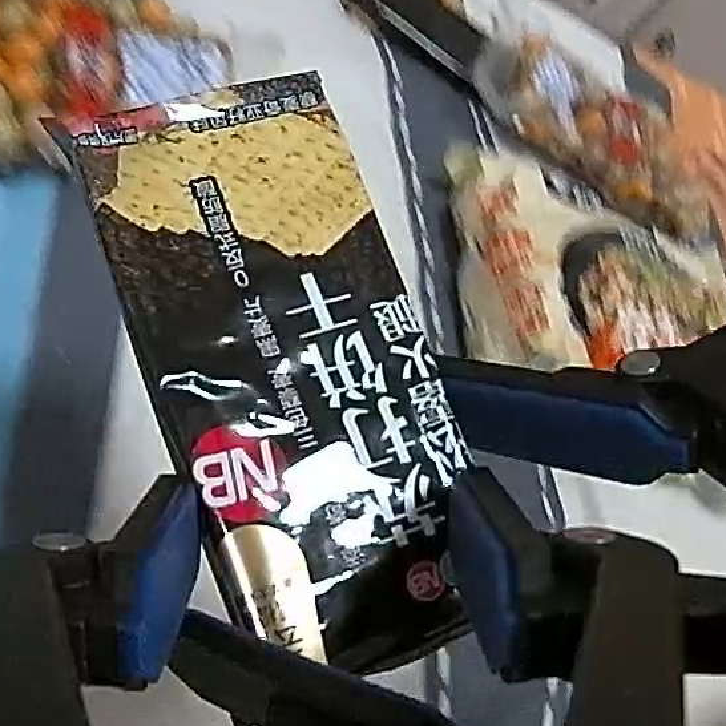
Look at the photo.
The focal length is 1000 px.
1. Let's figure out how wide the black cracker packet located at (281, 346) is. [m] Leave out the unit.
0.052
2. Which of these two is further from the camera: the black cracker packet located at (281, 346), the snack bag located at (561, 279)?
snack bag
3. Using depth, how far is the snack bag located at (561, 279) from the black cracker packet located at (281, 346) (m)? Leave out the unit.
0.253
